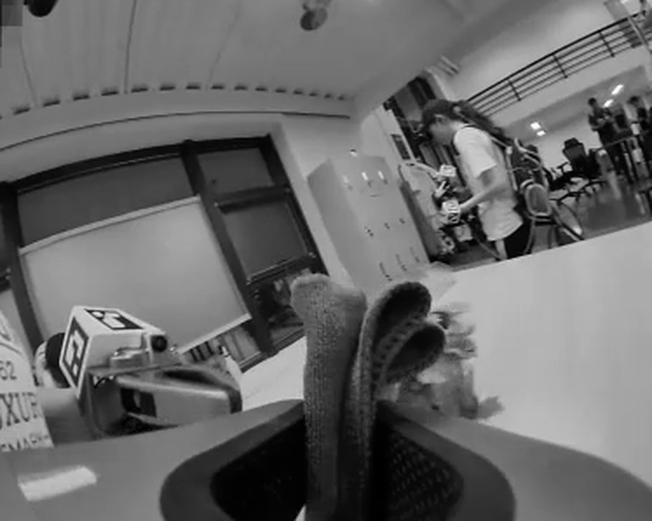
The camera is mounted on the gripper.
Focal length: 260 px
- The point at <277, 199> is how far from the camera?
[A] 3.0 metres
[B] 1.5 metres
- [A]
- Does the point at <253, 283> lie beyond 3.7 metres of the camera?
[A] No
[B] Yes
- [A]
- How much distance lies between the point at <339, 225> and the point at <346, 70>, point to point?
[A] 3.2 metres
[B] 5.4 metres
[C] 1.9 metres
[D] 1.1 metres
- [C]
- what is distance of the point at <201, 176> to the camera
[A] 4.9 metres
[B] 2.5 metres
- [B]
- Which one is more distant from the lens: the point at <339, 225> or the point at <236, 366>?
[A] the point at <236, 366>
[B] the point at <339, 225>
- [B]
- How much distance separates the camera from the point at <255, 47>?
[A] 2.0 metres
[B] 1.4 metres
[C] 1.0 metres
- [A]
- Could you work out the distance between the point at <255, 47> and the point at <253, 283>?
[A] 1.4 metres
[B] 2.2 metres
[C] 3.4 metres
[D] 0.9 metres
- [B]
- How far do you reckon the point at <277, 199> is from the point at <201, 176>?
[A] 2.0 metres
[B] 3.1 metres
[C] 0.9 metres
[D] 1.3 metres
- [C]
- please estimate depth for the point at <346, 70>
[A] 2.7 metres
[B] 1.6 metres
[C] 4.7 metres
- [A]
